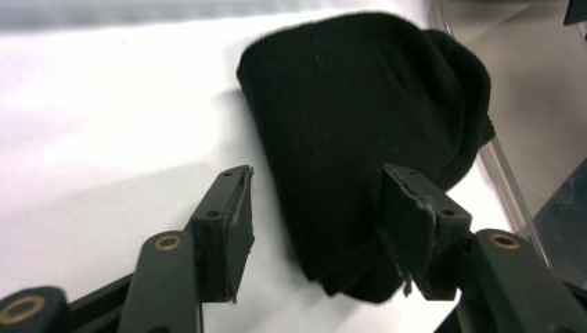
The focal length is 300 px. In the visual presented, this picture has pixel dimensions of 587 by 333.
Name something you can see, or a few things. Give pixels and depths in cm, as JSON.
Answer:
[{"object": "black cloth", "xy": [360, 125], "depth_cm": 10.7}]

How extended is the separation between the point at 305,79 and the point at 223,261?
6.3 centimetres

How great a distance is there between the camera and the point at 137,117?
0.331ft

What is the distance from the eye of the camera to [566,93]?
0.302m

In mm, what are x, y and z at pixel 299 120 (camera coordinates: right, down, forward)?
(2, -15, 96)

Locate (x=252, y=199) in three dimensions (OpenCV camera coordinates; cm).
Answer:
(-1.5, 1.2, 10.9)

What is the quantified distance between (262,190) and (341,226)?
3.6 centimetres

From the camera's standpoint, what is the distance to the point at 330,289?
0.358ft

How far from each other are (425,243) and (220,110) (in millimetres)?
85

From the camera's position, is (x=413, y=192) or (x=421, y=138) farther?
(x=421, y=138)

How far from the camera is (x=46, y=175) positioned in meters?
0.085

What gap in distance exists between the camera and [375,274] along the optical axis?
0.098 meters

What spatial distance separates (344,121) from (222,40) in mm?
64

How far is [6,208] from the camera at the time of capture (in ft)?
0.258

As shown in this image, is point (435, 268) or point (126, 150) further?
point (126, 150)

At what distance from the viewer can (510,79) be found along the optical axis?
0.814 ft

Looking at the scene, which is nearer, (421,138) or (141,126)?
(141,126)

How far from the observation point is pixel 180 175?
0.103m
